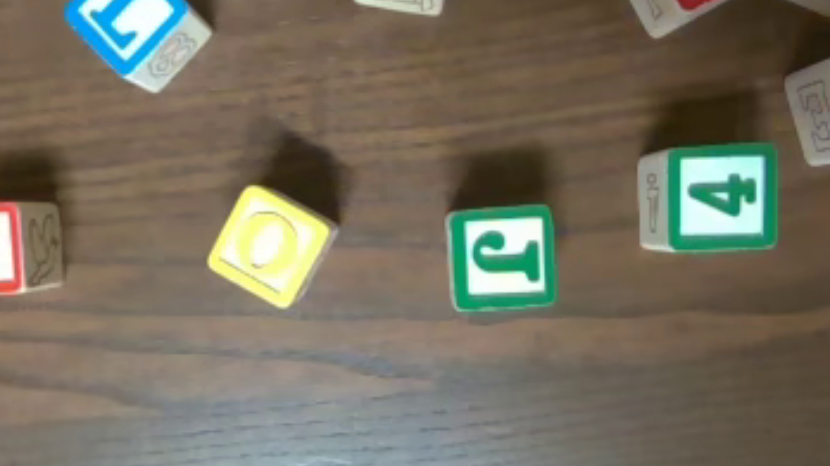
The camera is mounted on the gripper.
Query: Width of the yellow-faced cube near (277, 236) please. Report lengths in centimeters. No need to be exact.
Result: 3 cm
